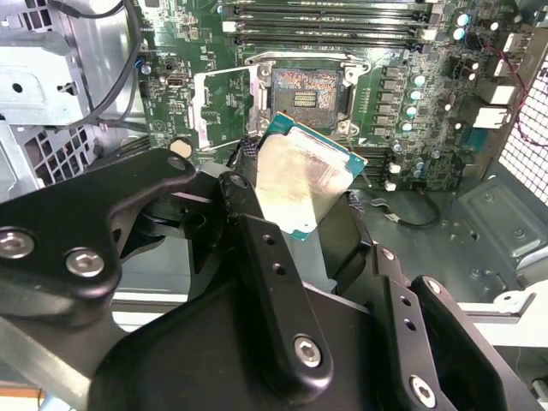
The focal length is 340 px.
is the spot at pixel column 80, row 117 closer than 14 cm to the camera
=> no
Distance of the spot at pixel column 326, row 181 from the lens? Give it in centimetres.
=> approx. 13.8 cm
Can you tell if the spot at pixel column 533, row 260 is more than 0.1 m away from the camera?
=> yes
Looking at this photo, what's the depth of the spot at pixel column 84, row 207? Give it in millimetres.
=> approx. 73 mm
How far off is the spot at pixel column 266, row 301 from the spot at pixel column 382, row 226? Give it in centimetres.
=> approx. 26.0 cm
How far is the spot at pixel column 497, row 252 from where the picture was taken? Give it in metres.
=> approx. 0.243 m
